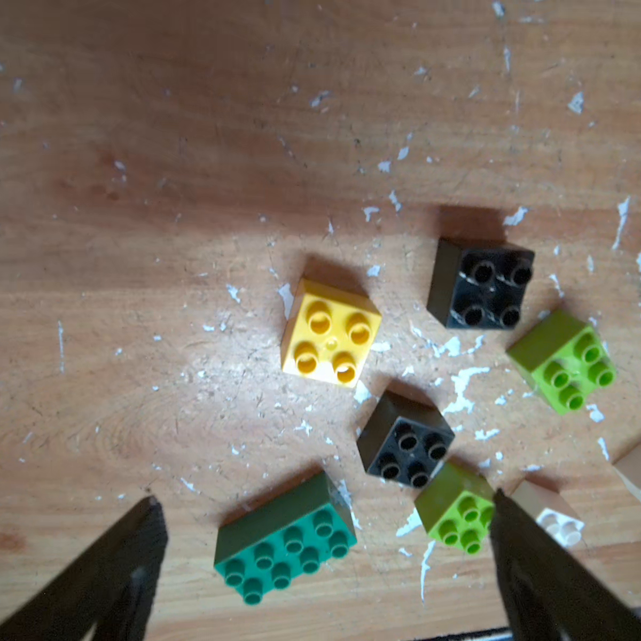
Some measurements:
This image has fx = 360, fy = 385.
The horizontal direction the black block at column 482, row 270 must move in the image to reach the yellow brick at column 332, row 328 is left.
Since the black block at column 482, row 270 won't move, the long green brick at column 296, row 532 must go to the right in the image to meet it.
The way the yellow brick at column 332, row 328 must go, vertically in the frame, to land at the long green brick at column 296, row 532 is down.
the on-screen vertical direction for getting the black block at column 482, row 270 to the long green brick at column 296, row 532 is down
